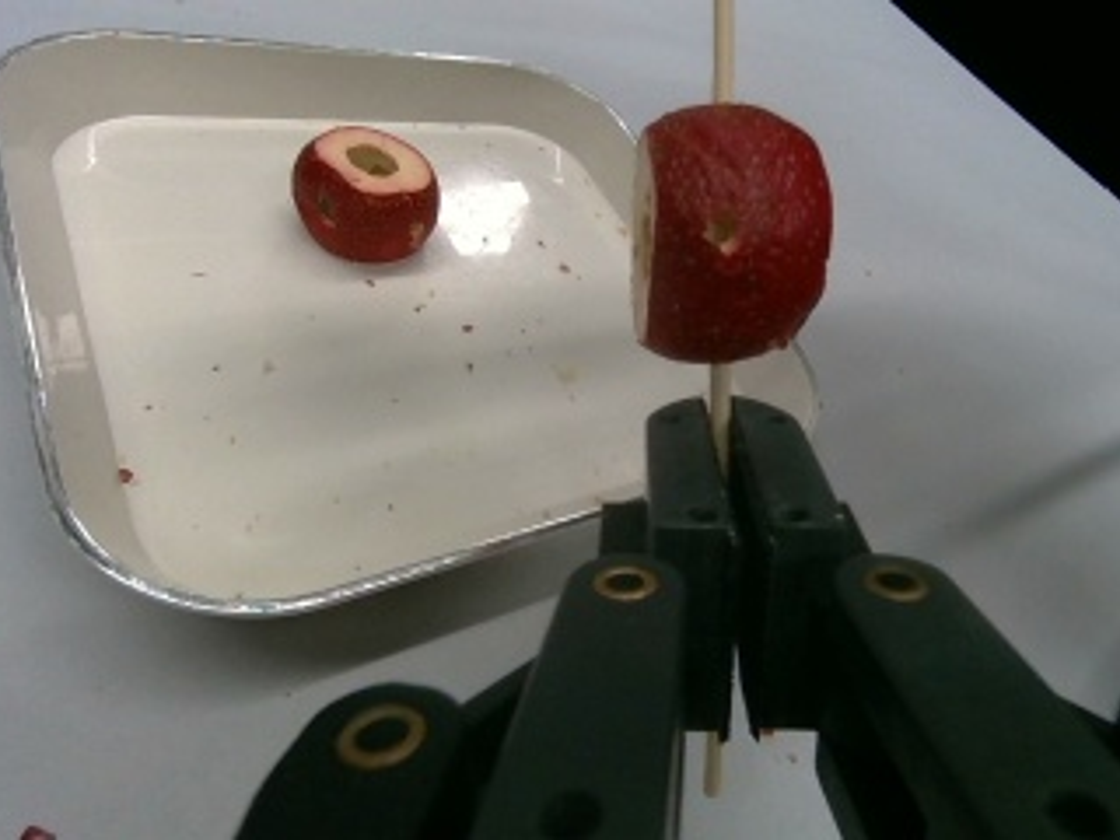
Input: What's the camera depth reading for the white tray located at (x=323, y=425)?
1: 7.6 centimeters
2: 4.0 centimeters
3: 2.1 centimeters
4: 14.6 centimeters
Output: 4
Input: What's the camera depth reading for the red cored fruit located at (x=365, y=190)?
1: 16.2 centimeters
2: 9.2 centimeters
Output: 1
Input: Measure the width of the red cored fruit located at (x=365, y=190) from the image.
1: 3.0 centimeters
2: 5.2 centimeters
Output: 1
Input: Compute the norm of the vector from the white tray located at (x=323, y=425) to the red cored fruit located at (x=365, y=190).
1: 3.4 centimeters
2: 12.8 centimeters
3: 5.3 centimeters
4: 8.2 centimeters
Output: 3
